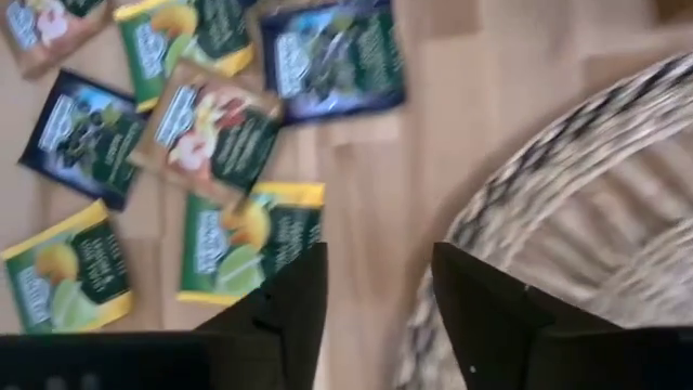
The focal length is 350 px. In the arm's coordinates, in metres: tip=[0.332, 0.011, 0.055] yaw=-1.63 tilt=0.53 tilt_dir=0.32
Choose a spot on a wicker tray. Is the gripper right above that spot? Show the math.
Wicker tray: at (576, 220)
Going straight down, the gripper lands at: (403, 250)
Gap right in the picture ≈ 0.076 m
Gap up in the picture ≈ 0.014 m
Picture right, in the arm's axes = (cos(yaw), sin(yaw)) = (cos(-1.63), sin(-1.63)) = (-0.059, -0.998)
Picture up, in the arm's axes = (-sin(yaw), cos(yaw)) = (0.998, -0.059)
Move = gap right × picture right + gap up × picture up = 0.076 × (-0.059, -0.998) + 0.014 × (0.998, -0.059) = (0.009, -0.077) m
Target = tip + move = (0.332, 0.011) + (0.009, -0.077) = (0.341, -0.066) m
Length of the move = √(0.009² + (-0.077)²) = 0.078 m
Lined up (within 0.02 m)? 0.078 ≥ 0.02, so no
